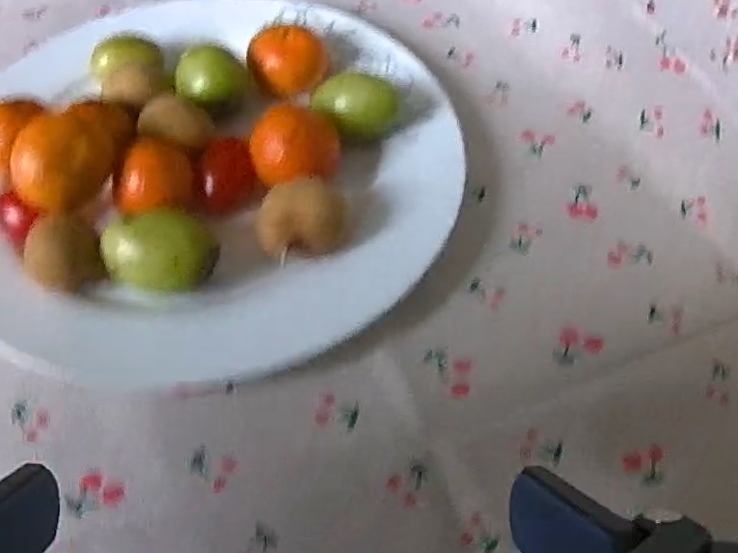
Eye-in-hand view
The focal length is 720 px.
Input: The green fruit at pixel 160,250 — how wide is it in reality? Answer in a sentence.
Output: The real width of the green fruit at pixel 160,250 is roughly 2.6 centimeters.
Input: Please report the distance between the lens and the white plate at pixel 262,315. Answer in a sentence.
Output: In this image, the depth of the white plate at pixel 262,315 is roughly 22.2 centimeters.
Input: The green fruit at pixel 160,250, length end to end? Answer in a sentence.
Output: Tip to tip, the green fruit at pixel 160,250 measures about 3.7 centimeters.
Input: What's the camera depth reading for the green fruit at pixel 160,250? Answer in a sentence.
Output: The green fruit at pixel 160,250 appears at a camera distance of 21.5 centimeters.
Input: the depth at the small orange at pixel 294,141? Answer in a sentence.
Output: The small orange at pixel 294,141 lies at roughly 23.7 centimeters from the camera.
